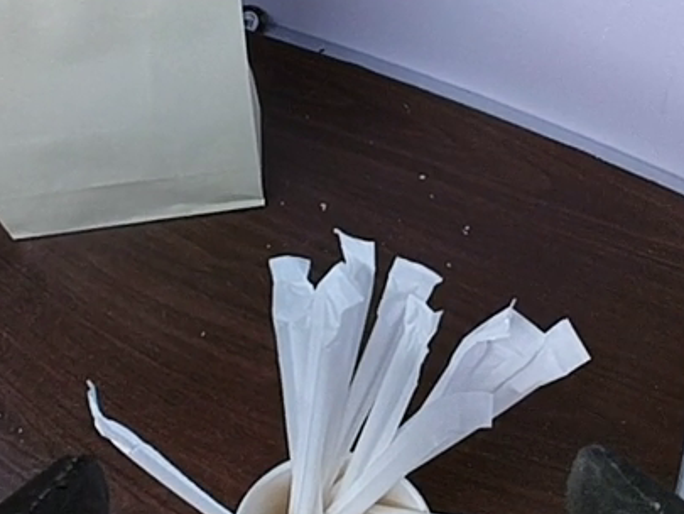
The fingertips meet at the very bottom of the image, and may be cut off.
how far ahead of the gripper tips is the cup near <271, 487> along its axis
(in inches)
Approx. 3.7 in
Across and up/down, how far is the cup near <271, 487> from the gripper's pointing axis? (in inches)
1.1 in left, 5.0 in down
